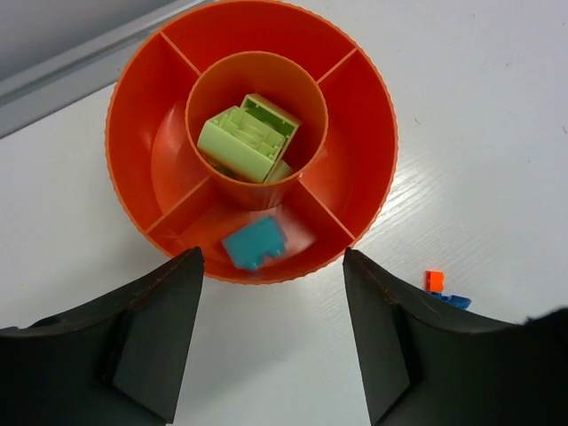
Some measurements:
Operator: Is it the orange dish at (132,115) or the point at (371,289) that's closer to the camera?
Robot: point at (371,289)
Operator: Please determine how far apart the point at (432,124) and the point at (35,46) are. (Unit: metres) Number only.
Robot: 0.321
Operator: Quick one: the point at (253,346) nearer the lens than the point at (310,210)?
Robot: no
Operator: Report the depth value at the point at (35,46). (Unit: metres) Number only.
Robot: 0.266
